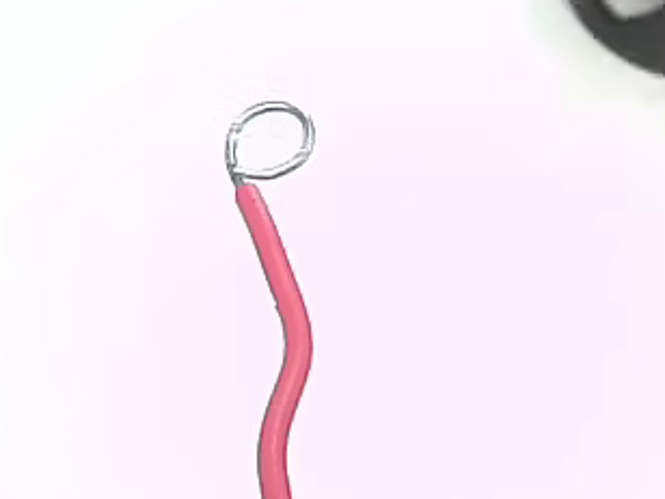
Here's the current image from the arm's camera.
The surface at (590, 465) sits 33.2 cm from the camera.
From the surface at (374, 482) to the surface at (661, 409) it is 7.0 cm.
The surface at (661, 409) sits 34.0 cm from the camera.
distance from the surface at (590, 465) to the surface at (445, 316) is roughly 5.0 cm
Along the camera's viewing axis, the surface at (402, 128) is 38.3 cm out.
The real-world distance between the surface at (633, 439) and the surface at (402, 128) is approximately 10.2 cm.
